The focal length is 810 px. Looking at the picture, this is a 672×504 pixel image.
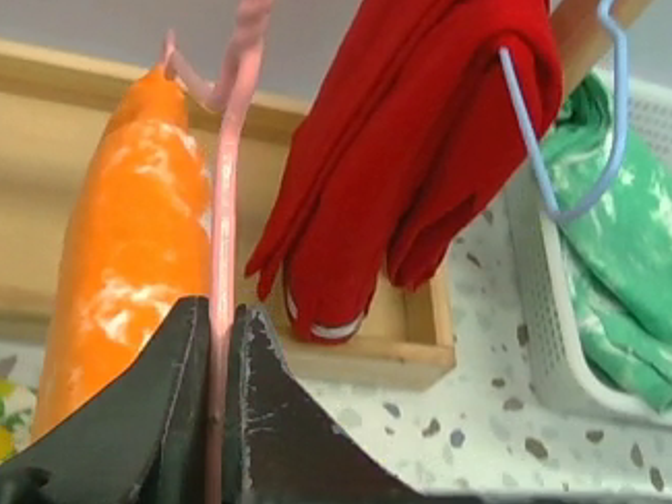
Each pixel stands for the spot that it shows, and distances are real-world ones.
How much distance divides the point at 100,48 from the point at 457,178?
0.436 meters

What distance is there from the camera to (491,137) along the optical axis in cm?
39.4

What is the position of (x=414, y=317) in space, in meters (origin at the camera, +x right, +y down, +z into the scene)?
(0.062, 0.051, 0.667)

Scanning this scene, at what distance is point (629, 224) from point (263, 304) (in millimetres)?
352

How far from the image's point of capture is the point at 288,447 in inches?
3.25

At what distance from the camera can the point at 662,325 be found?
70.4cm

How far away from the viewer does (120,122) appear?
1.026ft

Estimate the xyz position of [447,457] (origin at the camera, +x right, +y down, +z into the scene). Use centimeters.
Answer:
(8.5, 15.7, 64.7)

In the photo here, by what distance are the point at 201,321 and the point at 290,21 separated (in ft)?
2.045

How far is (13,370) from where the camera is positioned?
550 mm

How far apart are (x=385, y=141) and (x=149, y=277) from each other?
0.620ft

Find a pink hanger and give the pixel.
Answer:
(251, 34)

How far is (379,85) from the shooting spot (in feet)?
1.347

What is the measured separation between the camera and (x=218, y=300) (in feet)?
0.455

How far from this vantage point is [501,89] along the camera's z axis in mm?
368

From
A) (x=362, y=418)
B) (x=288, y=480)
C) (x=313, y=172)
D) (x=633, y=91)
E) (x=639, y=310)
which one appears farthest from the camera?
(x=633, y=91)

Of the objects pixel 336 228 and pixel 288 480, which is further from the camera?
pixel 336 228

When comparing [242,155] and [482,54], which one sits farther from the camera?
[242,155]
